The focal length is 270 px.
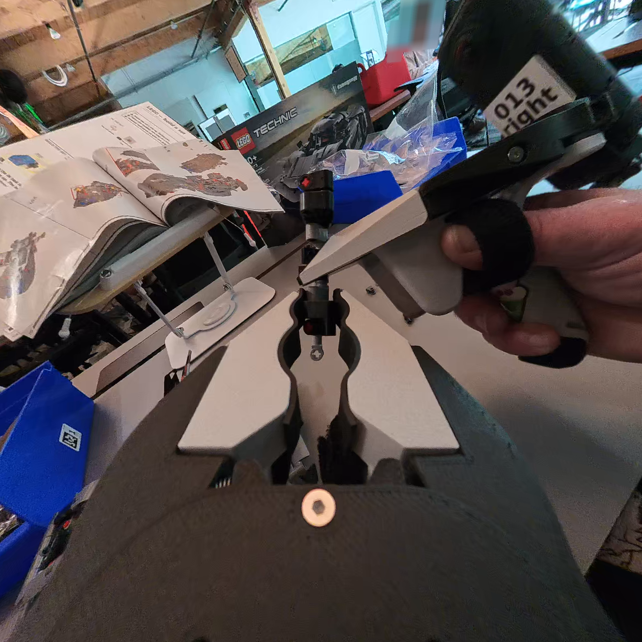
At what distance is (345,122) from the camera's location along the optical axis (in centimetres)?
67.7

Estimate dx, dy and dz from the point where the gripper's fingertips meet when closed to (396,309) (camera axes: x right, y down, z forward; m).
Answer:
(0.096, 0.001, 0.191)

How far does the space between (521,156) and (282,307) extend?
0.373 feet

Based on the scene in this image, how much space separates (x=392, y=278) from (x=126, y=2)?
730.5 centimetres

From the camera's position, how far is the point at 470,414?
0.071m

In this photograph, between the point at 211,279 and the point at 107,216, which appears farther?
the point at 211,279

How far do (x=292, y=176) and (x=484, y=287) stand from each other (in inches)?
24.93

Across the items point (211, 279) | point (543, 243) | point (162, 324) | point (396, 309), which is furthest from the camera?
point (211, 279)

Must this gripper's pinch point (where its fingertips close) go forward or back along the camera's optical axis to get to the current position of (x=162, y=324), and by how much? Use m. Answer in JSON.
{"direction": "forward", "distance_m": 0.488}

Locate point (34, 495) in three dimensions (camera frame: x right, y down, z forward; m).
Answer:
(-0.289, 0.175, 0.271)

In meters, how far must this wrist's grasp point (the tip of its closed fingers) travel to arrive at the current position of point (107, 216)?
0.353

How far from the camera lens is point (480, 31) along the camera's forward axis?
0.460ft

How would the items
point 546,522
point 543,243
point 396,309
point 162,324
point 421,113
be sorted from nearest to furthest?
point 546,522 → point 543,243 → point 396,309 → point 421,113 → point 162,324

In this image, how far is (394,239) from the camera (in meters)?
0.124

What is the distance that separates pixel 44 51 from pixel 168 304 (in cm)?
609.1

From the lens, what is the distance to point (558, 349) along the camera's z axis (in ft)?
0.484

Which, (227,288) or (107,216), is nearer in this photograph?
(107,216)

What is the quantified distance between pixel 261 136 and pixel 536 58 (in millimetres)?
575

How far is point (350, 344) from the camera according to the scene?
0.100m

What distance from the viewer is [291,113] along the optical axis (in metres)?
0.601

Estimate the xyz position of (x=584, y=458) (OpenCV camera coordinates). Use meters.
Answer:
(0.167, 0.087, 0.170)

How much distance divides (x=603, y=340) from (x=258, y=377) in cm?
17.4

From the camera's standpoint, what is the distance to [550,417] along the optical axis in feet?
0.634

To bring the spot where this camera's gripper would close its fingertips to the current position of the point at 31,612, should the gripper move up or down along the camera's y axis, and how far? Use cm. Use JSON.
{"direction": "down", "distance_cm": 6.0}

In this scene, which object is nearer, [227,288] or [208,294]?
[227,288]

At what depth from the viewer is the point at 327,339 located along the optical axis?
1.166 ft

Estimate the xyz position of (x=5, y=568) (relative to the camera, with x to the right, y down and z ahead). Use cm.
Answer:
(-29.7, 23.3, 25.4)
